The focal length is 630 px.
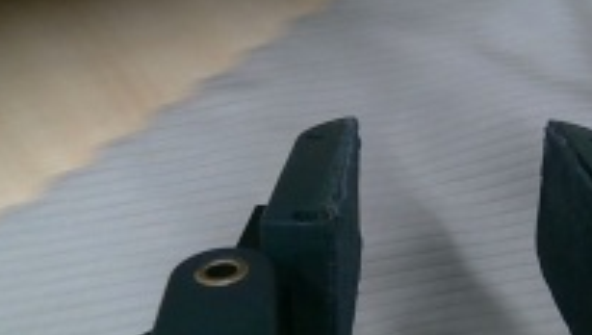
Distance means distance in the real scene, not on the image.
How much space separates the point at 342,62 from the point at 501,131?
0.142 feet

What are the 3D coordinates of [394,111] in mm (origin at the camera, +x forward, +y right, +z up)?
(147, 24, 13)

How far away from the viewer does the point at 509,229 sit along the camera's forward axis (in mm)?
128

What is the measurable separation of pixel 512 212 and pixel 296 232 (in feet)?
0.24

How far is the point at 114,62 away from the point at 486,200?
0.10 meters

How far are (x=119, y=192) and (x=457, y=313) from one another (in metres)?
0.08

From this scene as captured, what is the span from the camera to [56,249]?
0.475 ft

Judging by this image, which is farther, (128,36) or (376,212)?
(128,36)

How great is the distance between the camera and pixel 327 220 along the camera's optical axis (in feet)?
0.24

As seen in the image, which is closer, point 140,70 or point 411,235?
point 411,235

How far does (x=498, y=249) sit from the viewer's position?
0.414 feet

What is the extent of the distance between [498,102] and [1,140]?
0.388 feet

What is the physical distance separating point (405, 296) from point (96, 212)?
71 millimetres

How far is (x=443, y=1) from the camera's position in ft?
0.53

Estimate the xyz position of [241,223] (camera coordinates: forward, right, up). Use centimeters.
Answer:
(14.0, -1.1, -1.2)

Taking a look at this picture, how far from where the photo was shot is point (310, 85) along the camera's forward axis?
0.508 ft

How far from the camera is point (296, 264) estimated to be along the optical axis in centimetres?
7.3

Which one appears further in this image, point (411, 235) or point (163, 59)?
point (163, 59)

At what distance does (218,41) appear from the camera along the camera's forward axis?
6.54 inches

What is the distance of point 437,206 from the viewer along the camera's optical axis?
0.13 m

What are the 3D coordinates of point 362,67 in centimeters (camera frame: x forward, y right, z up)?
(15.5, 1.7, 2.5)
